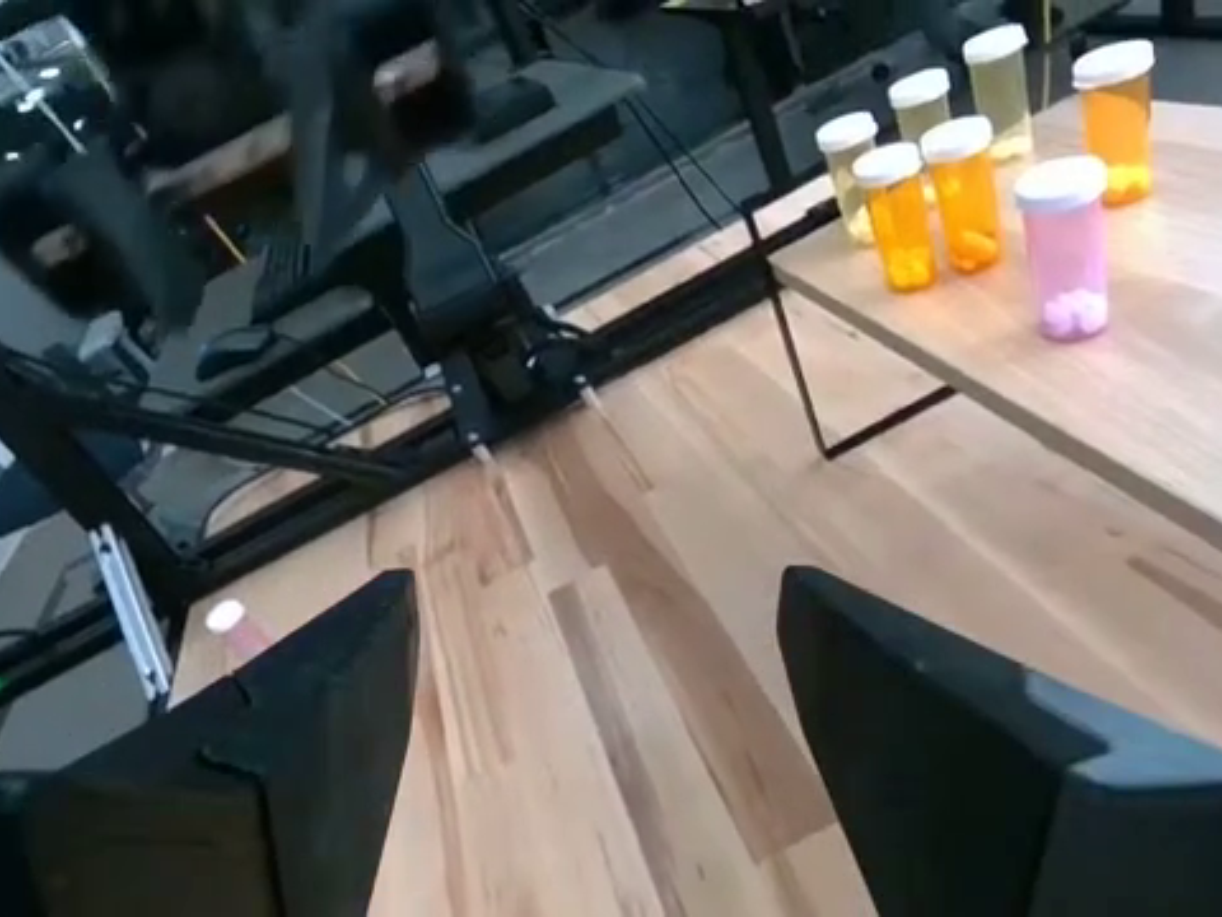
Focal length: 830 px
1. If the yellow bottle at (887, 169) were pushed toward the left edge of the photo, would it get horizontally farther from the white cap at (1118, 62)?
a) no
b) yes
b
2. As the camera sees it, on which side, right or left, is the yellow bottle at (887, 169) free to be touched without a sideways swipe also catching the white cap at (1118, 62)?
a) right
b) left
b
